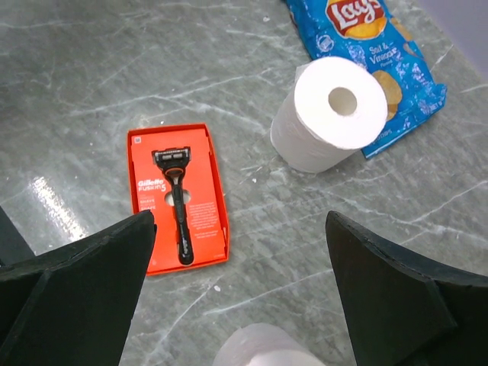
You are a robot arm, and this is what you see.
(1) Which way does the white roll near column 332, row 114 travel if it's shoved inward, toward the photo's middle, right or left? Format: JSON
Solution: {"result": "left"}
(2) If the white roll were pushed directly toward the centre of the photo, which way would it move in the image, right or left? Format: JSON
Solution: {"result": "left"}
